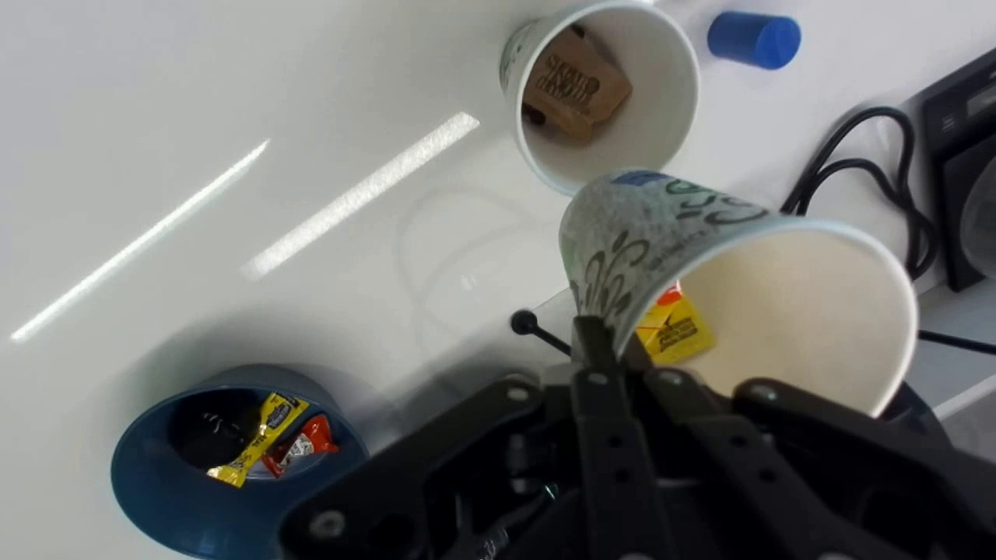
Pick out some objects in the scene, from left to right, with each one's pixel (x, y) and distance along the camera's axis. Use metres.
dark blue bowl: [174, 503]; 0.438 m
yellow candy wrapper: [278, 411]; 0.452 m
red candy wrapper: [315, 435]; 0.471 m
brown paper packet: [569, 82]; 0.333 m
blue cylinder: [760, 40]; 0.334 m
black cable: [924, 243]; 0.494 m
black electronic device: [959, 111]; 0.432 m

